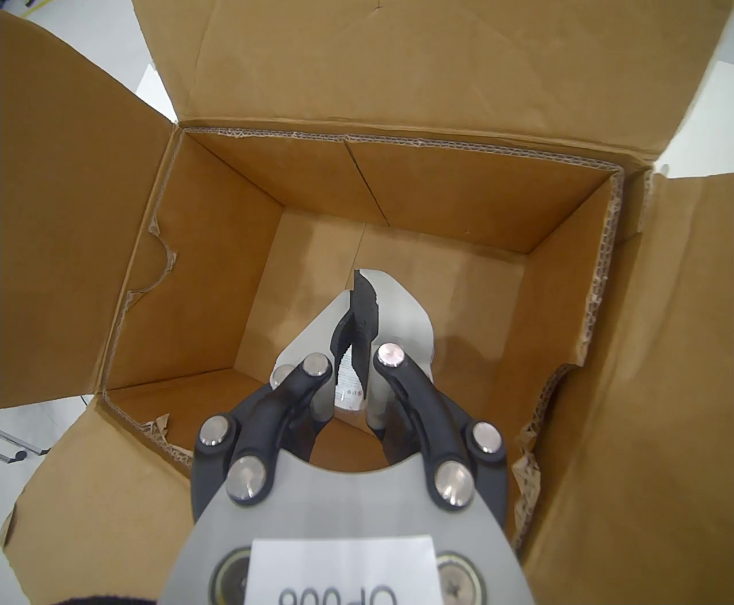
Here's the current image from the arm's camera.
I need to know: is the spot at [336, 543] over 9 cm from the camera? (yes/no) No.
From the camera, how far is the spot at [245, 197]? Roughly 28.5 cm.
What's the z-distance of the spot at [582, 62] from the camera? It's about 9.2 cm away.
